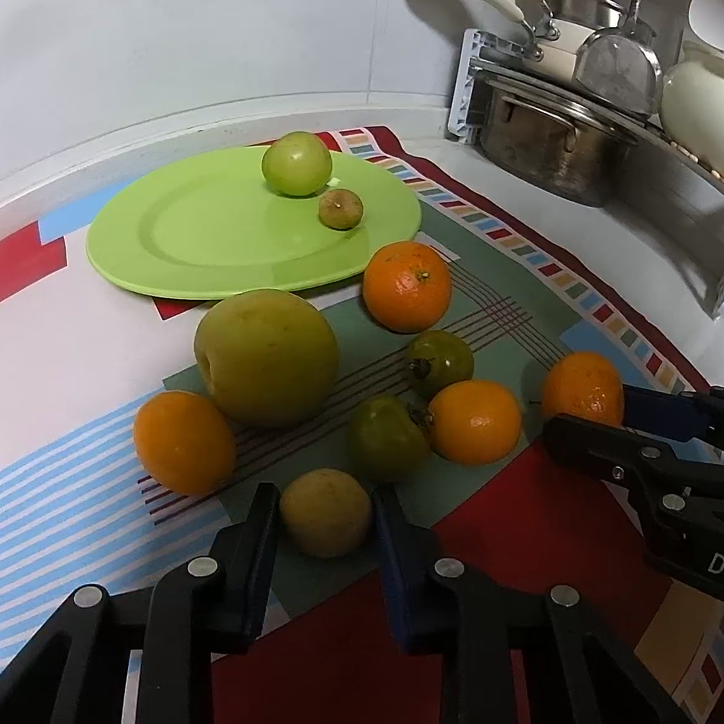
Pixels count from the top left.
Q: Where should a robot be, right or left of the green plate at (201, 228), to pull it away from the side edge of the picture it's nearest?
A: Right
Q: Is the green apple at (267, 353) less likely than the brown round fruit at (341, 211) to fit entirely within the robot hand?
A: Yes
Q: If the brown round fruit at (341, 211) and the green apple at (267, 353) were each packed in a box cut exactly to size, which box would the green apple at (267, 353) go into, the smaller box or the bigger box?
A: The bigger box
Q: Where, right or left, would the green plate at (201, 228) be in a top-bottom flipped copy of the picture?
A: Left
Q: With two side-by-side cameras at this spot, which would have the smaller pixel offset between views: the brown round fruit at (341, 211) or the green apple at (267, 353)?
A: The brown round fruit
